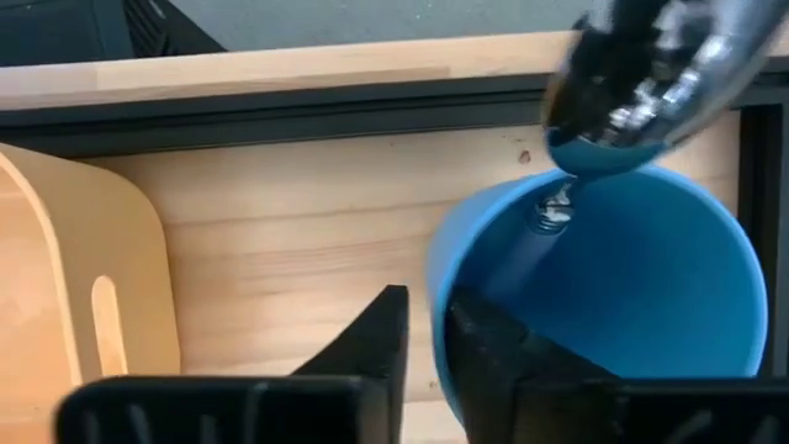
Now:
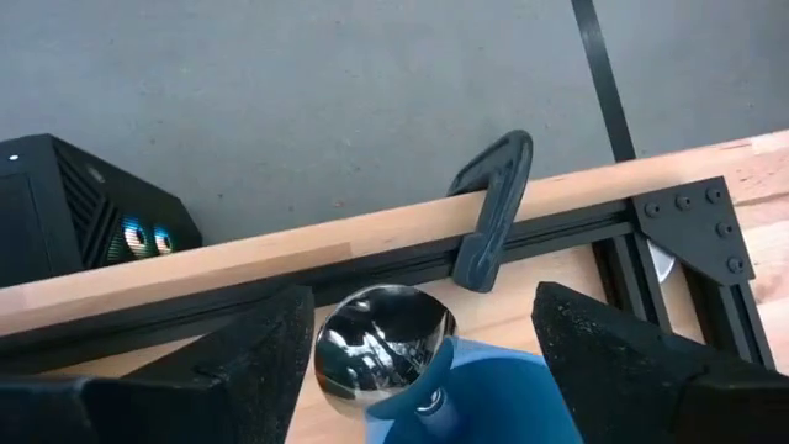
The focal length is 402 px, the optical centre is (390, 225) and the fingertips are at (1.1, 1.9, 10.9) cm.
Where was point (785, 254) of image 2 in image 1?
out of view
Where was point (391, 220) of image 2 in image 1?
[499, 48]
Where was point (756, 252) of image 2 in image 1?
out of view
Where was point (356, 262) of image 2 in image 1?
[456, 86]
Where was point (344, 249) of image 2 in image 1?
[442, 72]
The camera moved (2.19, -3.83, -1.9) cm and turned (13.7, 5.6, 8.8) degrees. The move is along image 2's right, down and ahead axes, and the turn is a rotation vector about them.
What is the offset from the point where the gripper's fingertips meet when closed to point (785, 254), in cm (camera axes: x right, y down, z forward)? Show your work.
In image 1: out of view, so can't triangulate
Estimated depth: about 24.0 cm
Right of the camera: about 23.9 cm
Down from the camera: about 1.8 cm
Offset = (right, down, depth) - fingertips = (23.9, 1.8, 24.0) - (1.1, 1.9, 10.9) = (22.8, -0.1, 13.1) cm
Between the fingers? no
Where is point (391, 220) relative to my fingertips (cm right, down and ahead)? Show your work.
In image 1: (499, 48)
Lens distortion: small
Without the rotation = (499, 48) rotated by (-13.7, -5.6, -8.8) degrees = (433, 145)
Parallax in y = 145 - 220 = -75 px
Pixels from centre = 145 - 225 = -80 px
Depth = (focal length * move down - pixels from centre * move ahead) / parallax = (402 * (-3.83) - (-80) * (-1.9)) / (-75) = (-1539.66 - 152) / (-75) = -1691.66 / (-75) = 22.6 cm
Right of the camera = (x - centre x) * depth / focal length = (391 - 390) * 22.6 / 402 = 0.1 cm
Down from the camera = (y - centre y) * depth / focal length = (220 - 225) * 22.6 / 402 = -0.3 cm
Offset = (right, down, depth) - fingertips = (0.1, -0.3, 22.6) - (1.1, 1.9, 10.9) = (-1.0, -2.2, 11.7) cm
Between the fingers? no
